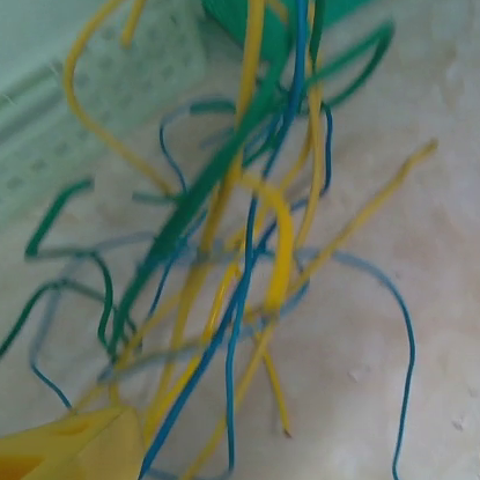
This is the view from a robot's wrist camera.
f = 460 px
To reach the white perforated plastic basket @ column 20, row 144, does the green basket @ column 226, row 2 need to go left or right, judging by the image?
Left.
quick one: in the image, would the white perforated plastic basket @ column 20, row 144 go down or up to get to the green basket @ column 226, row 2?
Up.
